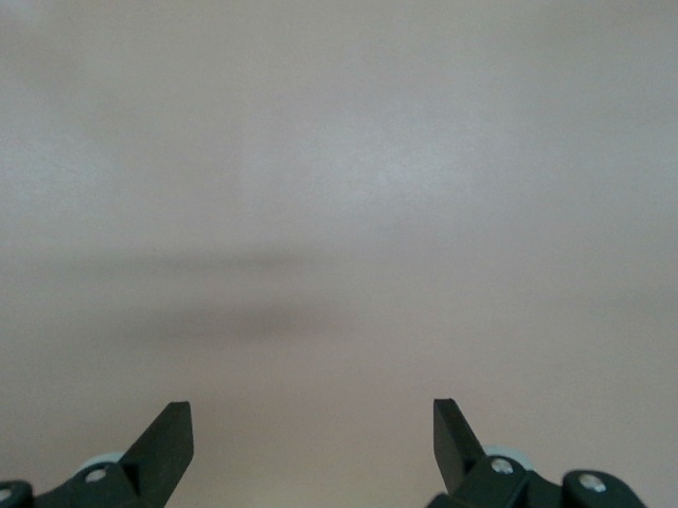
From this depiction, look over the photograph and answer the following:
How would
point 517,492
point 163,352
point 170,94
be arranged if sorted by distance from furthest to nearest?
point 163,352 → point 170,94 → point 517,492

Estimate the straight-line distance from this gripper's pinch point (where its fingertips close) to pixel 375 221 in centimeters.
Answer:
44.7

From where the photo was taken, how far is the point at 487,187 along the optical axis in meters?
0.59

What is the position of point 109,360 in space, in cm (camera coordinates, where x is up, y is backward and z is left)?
(-15.3, -59.6, 34.0)

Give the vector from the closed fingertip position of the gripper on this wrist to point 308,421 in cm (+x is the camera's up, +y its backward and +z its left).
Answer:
(-19.3, -45.7, 3.9)

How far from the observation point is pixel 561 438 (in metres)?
0.64

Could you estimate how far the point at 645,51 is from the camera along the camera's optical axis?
58.2cm

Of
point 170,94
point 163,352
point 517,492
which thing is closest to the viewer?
point 517,492

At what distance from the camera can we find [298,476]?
629mm

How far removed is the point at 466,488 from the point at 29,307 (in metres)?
0.68

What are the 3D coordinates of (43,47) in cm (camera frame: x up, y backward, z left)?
(28.1, -54.6, 40.0)

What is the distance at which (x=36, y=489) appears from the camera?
60.3 centimetres

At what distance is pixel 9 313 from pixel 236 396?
1.131ft

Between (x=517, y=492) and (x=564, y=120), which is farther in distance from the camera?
(x=564, y=120)

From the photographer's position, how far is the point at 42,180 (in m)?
0.56

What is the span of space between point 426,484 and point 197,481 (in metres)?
0.35

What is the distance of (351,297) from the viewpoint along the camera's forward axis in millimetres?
604

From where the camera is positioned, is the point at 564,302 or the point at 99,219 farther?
the point at 564,302

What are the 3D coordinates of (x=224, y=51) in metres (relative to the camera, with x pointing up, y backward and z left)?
(0.280, -0.558, 0.161)

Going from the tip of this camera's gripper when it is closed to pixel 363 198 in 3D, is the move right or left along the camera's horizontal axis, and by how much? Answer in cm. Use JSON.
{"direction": "right", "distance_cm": 4.3}

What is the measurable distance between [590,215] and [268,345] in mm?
516

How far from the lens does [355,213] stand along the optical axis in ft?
1.94

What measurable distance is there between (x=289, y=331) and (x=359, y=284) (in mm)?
125

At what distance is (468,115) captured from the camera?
1.911ft

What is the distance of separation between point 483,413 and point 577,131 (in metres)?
0.45

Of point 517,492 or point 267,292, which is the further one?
point 267,292

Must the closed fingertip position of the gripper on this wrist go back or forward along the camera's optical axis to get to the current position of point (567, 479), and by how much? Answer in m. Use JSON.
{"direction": "back", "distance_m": 0.066}
